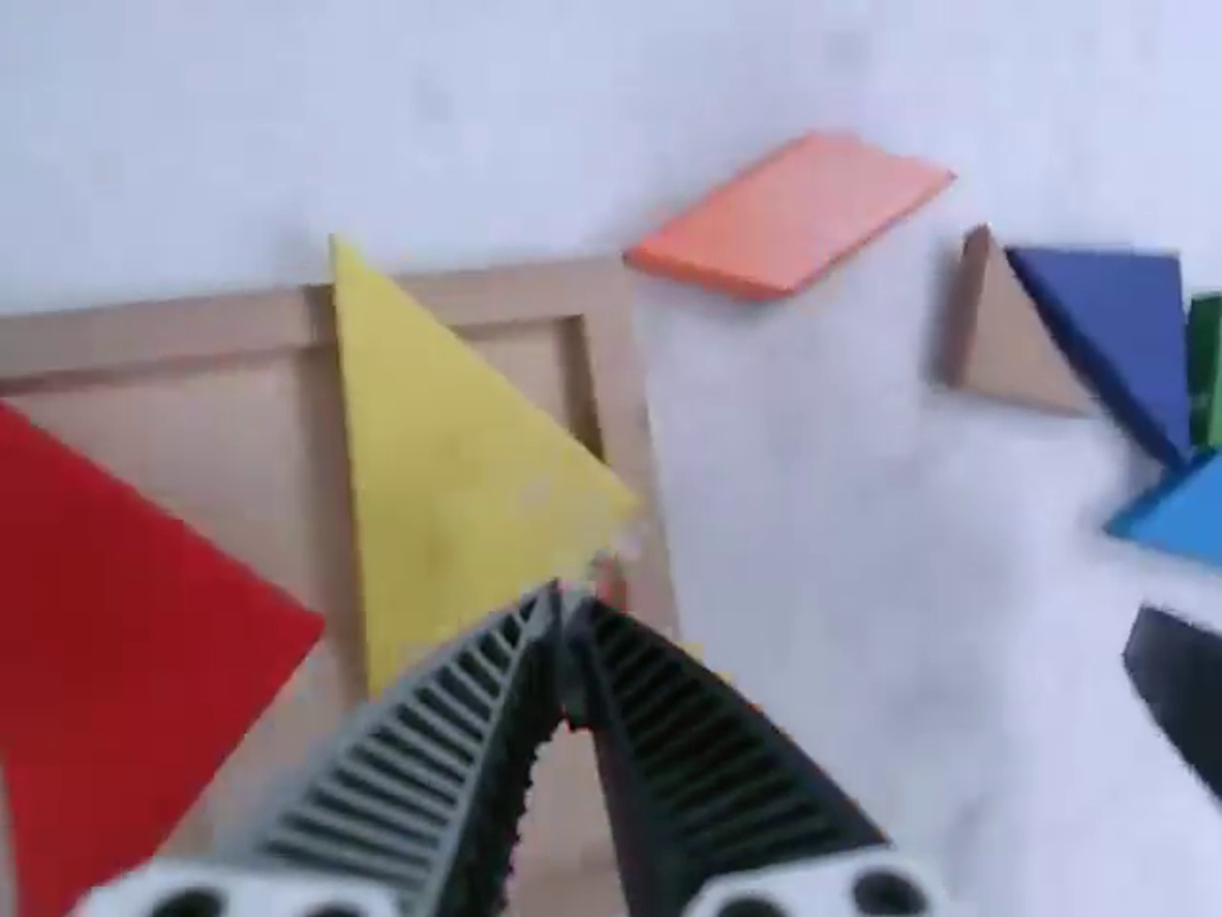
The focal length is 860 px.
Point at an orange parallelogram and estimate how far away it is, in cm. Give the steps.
Position in the image: (793, 213)
Edges: (754, 165), (825, 271)
Apparent size = √((825 − 754)² + (271 − 165)²) = 128 px
Physical size ≈ 2.5 cm
Distance from the camera = focal length × physical size / apparent size = 860 × 2.5 / 128 = 16.8 cm
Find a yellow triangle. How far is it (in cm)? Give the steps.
Position in the image: (449, 488)
Edges: (351, 466), (583, 446)
Apparent size = √((583 − 351)² + (466 − 446)²) = 233 px
Physical size ≈ 4.1 cm
Distance from the camera = focal length × physical size / apparent size = 860 × 4.1 / 233 = 15.1 cm
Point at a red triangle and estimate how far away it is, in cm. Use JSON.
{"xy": [115, 652], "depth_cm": 14.0}
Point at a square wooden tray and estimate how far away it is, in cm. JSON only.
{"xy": [174, 331], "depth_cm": 14.3}
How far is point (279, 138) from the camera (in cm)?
15.7
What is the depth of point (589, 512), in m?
0.159
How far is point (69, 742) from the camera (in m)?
0.139
